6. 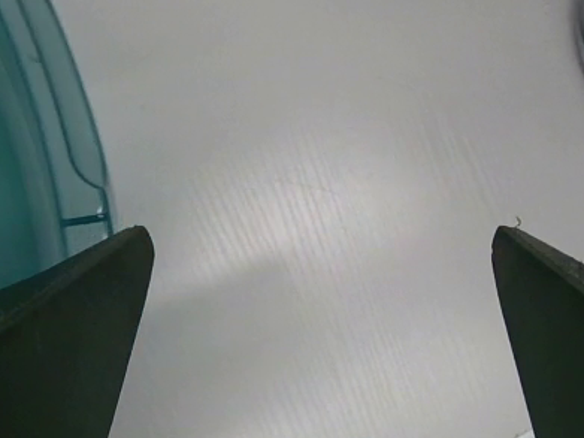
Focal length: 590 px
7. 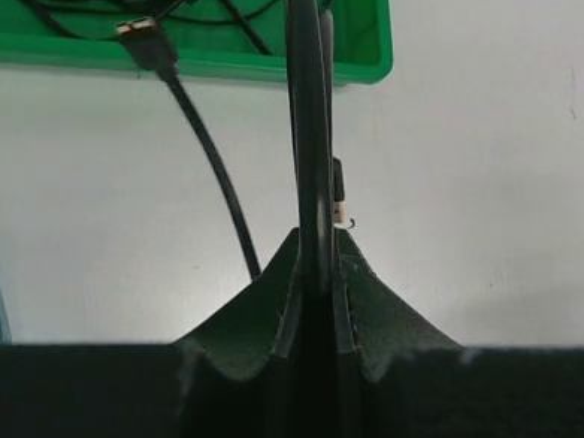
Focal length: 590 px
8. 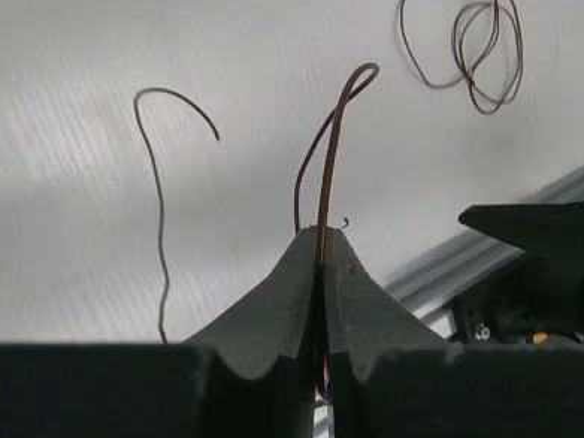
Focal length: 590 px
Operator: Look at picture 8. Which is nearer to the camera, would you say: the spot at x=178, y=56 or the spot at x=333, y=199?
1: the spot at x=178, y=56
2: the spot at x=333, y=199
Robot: 1
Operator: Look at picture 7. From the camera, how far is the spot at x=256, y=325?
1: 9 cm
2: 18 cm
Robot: 1
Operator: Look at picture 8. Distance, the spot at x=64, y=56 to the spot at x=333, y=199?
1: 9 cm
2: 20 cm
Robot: 2
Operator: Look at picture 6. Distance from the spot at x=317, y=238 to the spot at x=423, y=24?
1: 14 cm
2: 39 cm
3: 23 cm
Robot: 1
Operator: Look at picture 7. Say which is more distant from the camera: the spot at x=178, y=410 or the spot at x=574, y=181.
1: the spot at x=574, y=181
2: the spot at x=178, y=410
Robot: 1
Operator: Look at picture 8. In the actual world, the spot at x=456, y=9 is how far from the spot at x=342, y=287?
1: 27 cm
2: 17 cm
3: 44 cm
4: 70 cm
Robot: 3
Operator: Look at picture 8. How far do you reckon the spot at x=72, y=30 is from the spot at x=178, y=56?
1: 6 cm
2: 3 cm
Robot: 1
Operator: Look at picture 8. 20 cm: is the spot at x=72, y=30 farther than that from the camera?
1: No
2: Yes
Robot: 2
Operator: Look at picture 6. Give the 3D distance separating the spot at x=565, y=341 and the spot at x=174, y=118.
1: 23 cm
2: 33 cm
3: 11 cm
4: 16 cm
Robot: 1
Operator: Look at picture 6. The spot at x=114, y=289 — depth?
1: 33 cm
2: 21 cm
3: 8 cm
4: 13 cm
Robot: 4
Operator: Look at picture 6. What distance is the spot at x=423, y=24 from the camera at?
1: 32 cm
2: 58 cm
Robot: 1
